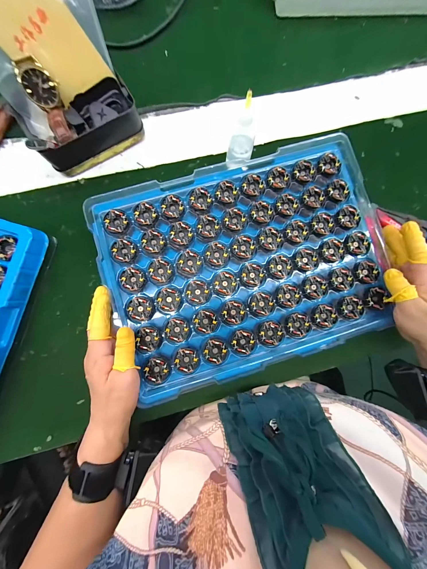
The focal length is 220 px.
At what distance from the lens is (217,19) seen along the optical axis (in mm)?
359

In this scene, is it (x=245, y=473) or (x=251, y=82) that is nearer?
(x=245, y=473)

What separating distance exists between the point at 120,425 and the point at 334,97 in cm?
55.5

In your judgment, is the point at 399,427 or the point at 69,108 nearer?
the point at 399,427

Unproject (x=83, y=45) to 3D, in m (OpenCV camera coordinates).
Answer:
(-0.156, -0.286, 0.259)

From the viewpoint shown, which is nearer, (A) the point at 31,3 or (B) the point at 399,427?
(B) the point at 399,427

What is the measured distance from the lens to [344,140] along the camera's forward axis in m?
0.297

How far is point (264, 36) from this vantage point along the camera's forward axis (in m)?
0.359

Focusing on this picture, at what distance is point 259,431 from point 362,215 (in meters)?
0.310

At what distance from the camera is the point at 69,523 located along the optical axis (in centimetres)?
22.4

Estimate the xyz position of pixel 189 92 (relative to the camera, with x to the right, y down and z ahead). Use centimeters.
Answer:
(-3.9, -32.0, 36.0)

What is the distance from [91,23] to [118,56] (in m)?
0.081

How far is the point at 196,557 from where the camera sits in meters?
0.142

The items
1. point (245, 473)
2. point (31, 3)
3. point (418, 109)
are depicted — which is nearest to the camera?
point (245, 473)

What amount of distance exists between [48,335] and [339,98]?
56.9cm

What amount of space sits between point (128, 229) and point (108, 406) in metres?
0.210

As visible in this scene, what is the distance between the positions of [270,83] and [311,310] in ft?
1.243

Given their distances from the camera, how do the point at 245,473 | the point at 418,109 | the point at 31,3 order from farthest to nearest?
1. the point at 418,109
2. the point at 31,3
3. the point at 245,473

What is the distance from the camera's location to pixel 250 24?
1.183 ft

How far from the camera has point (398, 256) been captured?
0.290 metres

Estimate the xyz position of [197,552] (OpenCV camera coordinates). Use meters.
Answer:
(-0.011, 0.178, 0.144)

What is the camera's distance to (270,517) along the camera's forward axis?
0.485ft

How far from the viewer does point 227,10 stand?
14.15 inches
